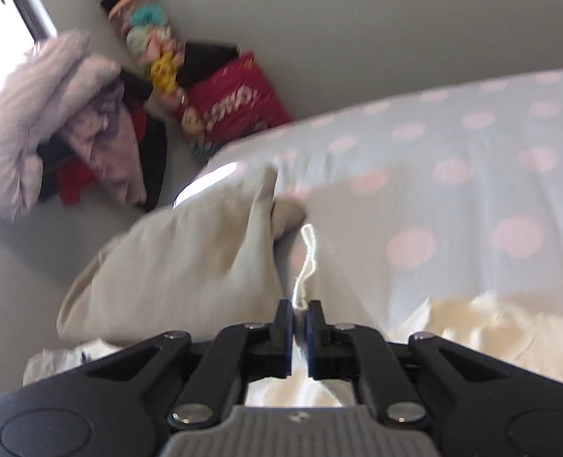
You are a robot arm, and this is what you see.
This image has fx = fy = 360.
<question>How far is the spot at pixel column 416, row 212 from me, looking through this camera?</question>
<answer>Approximately 52.6 cm.</answer>
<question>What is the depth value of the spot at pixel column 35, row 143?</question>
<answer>The depth is 109.3 cm.</answer>
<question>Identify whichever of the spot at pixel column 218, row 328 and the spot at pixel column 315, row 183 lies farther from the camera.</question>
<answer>the spot at pixel column 315, row 183</answer>
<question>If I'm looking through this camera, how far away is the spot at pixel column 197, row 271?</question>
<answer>About 54.6 cm from the camera.</answer>
